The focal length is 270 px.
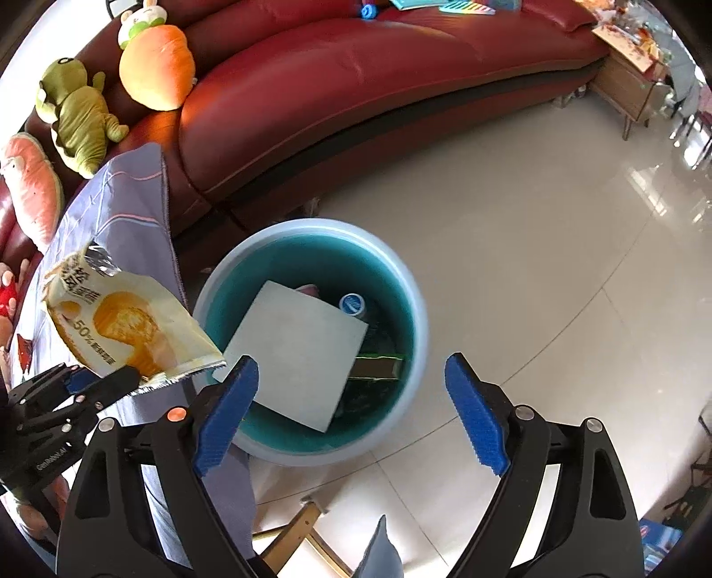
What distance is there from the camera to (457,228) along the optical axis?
694 millimetres

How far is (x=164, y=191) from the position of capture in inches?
15.33

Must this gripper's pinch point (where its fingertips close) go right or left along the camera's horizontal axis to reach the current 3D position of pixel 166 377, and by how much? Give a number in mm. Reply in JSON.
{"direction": "left", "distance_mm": 115}

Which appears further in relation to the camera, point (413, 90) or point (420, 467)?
point (420, 467)

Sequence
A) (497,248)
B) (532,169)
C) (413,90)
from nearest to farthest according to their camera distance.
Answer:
(413,90)
(497,248)
(532,169)

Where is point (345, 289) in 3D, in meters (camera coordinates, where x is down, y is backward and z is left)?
(0.003, -0.345, 0.007)

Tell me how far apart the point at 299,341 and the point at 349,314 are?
0.239 feet

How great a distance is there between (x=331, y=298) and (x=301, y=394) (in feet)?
0.486

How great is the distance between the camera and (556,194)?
2.216ft

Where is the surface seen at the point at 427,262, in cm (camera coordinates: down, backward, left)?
(-6.3, -67.8, -19.4)

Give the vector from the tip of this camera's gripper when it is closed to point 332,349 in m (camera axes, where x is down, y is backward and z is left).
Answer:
(0.029, -0.151, 0.022)

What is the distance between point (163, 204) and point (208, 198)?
0.342 feet

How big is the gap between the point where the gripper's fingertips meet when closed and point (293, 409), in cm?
15.4

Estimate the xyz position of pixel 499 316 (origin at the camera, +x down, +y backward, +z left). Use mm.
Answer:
(73, -600, -363)

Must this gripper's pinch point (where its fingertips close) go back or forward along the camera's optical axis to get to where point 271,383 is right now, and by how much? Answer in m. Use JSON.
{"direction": "forward", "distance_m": 0.118}

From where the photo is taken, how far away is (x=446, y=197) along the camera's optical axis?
729mm

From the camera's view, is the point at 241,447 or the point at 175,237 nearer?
the point at 241,447

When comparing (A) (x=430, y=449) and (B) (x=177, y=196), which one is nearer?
(B) (x=177, y=196)

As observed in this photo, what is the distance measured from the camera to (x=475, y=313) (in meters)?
0.615

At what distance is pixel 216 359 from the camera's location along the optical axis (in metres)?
0.146

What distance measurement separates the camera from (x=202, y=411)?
6.8 cm

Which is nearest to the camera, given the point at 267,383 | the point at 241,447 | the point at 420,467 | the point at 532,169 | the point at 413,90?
the point at 241,447

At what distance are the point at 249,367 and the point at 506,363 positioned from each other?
0.632m

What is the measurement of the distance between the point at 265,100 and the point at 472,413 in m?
0.560

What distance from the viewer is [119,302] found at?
0.397 ft

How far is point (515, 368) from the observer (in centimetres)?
55.1

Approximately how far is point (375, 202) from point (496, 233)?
35.7 centimetres
